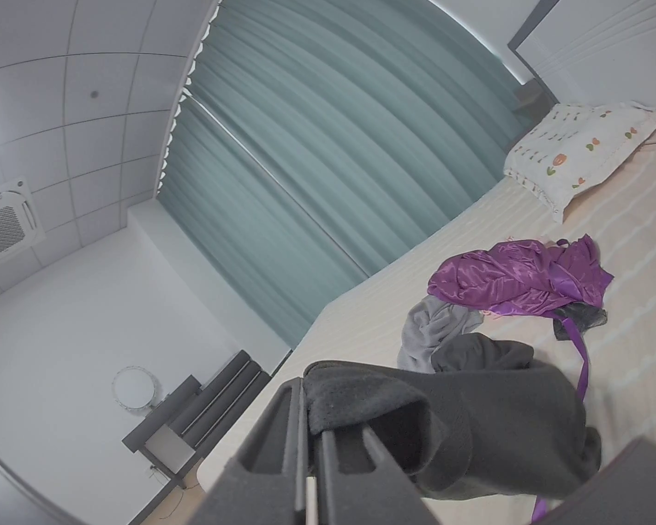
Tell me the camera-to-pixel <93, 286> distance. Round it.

Relative to the camera, pixel <93, 286> sits at a depth of 206cm.

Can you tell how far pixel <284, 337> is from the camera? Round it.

Pixel <284, 337> lies at roughly 294cm from the camera.

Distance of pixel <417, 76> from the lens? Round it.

Pixel <417, 76> appears at a camera distance of 118cm.

